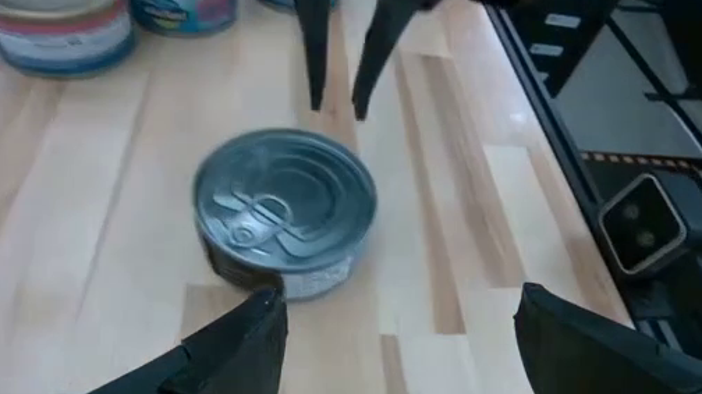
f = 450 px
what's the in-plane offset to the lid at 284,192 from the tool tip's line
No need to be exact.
Relative to where the gripper currently aims, the lid at 284,192 lies 44 mm left and 1 mm up.
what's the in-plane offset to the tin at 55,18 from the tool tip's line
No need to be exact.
Relative to where the gripper currently aims, the tin at 55,18 lies 179 mm left and 82 mm up.
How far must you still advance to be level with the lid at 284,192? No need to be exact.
The forward distance from the fingertips along the tool axis to the lid at 284,192 is 104 mm.
